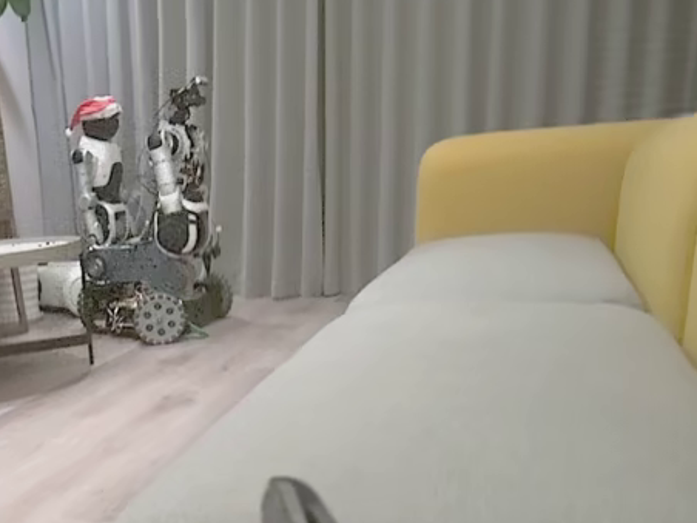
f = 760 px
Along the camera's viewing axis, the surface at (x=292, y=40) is 375.4cm out.
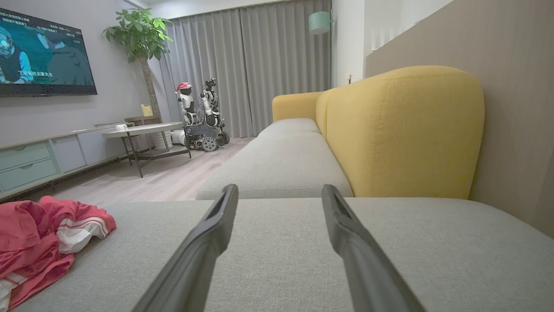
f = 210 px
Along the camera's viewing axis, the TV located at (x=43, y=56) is 188.6cm out.
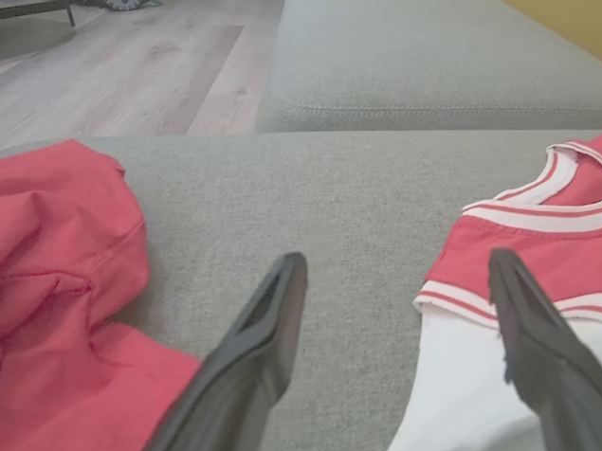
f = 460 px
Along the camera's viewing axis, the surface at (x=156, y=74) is 170.4cm out.
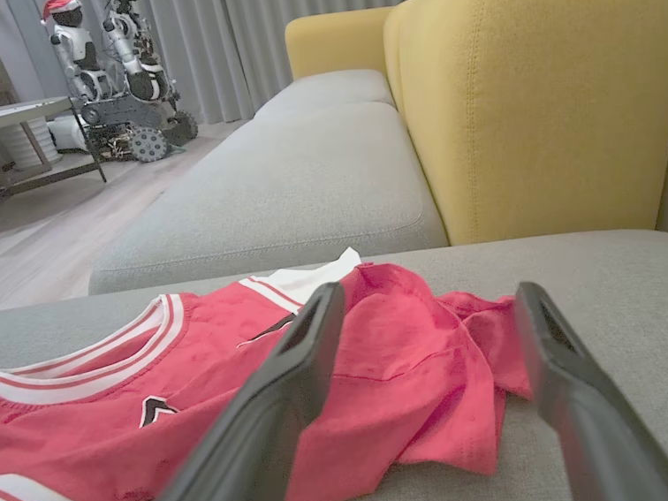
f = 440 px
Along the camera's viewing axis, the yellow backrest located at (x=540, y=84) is 49.0cm out.
